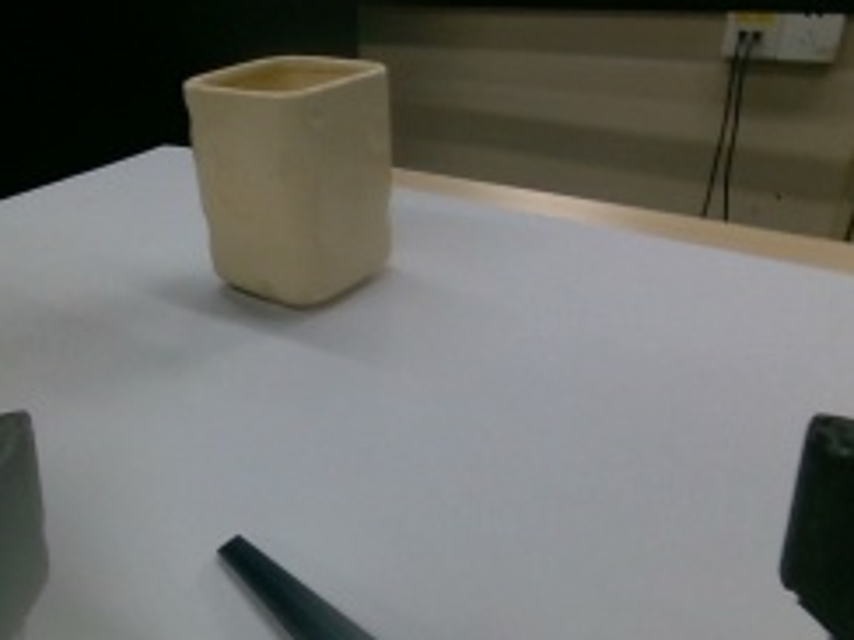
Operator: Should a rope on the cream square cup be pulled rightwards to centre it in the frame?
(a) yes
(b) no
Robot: a
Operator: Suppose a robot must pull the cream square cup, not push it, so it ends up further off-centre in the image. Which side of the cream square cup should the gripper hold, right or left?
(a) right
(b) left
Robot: b
